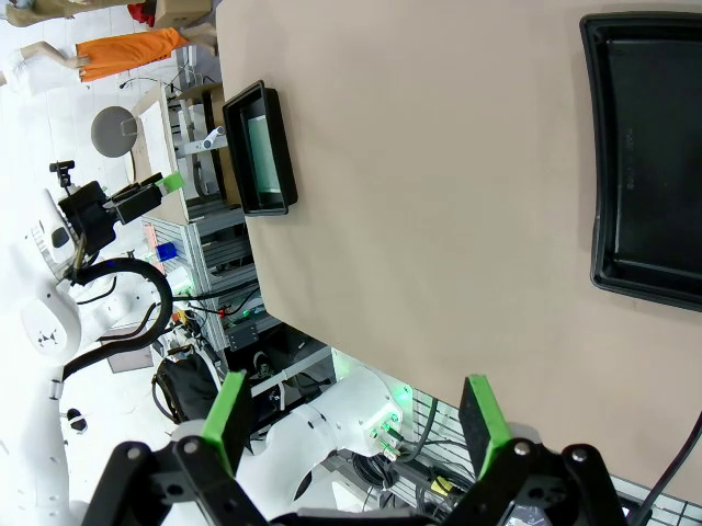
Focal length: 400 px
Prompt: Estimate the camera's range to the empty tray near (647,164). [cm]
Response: 21.0 cm

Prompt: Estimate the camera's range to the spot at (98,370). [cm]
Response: 240.8 cm

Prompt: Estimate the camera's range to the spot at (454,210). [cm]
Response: 35.7 cm

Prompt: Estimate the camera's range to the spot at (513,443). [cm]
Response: 9.3 cm

